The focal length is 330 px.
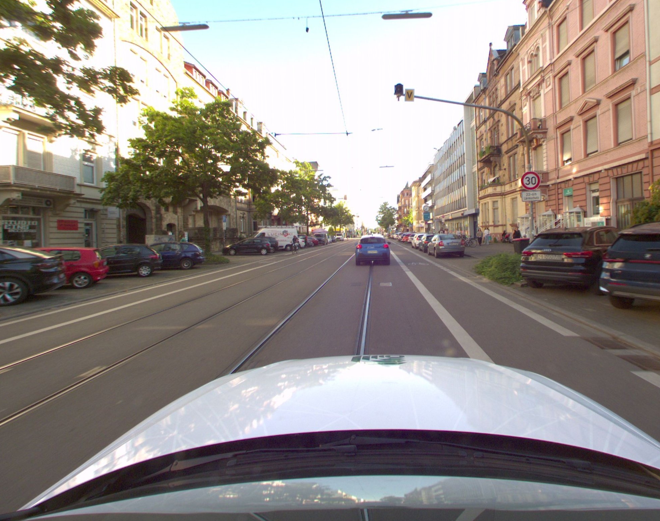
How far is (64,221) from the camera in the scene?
2034cm

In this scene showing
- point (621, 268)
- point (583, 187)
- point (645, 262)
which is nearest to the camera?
point (645, 262)

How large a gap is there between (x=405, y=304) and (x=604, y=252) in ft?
12.8

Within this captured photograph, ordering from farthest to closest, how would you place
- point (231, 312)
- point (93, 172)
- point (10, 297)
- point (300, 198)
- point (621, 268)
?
point (300, 198), point (93, 172), point (10, 297), point (231, 312), point (621, 268)

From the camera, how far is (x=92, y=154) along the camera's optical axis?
72.6ft

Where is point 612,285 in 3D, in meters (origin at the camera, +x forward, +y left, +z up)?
(5.09, -4.91, -0.45)

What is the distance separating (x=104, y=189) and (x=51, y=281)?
11.9 metres

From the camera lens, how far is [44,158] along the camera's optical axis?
1919cm

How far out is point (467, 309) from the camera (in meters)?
6.52

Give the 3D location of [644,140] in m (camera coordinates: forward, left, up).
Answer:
(12.65, -14.36, 5.34)

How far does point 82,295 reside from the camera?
11.5 metres

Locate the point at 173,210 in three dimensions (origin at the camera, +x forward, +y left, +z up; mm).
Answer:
(29777, 13171, 4321)

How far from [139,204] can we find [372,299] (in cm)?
2475

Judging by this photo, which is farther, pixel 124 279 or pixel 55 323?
pixel 124 279

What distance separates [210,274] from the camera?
52.8 feet

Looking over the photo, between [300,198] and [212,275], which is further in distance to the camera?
[300,198]

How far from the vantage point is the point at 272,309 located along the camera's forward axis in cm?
724

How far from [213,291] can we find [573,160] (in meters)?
21.2

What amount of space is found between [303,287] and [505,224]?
2560 centimetres

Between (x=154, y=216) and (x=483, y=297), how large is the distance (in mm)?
26939

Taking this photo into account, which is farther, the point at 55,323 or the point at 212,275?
the point at 212,275

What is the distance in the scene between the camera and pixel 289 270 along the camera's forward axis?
15.0 metres

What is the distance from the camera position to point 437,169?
198 feet
